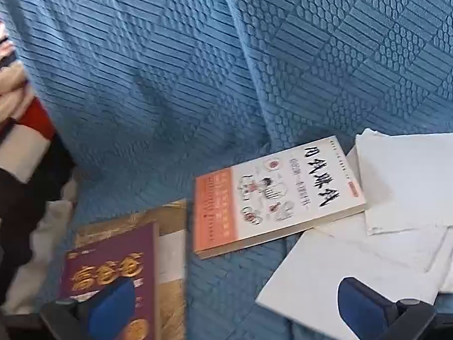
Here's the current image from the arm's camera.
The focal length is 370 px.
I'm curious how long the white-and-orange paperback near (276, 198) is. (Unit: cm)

Looks like 21.6 cm.

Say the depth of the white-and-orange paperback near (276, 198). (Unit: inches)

18.4 in, roughly.

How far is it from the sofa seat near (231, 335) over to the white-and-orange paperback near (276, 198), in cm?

Just about 18.5 cm.

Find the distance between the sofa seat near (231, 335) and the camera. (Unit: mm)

Close to 359 mm.

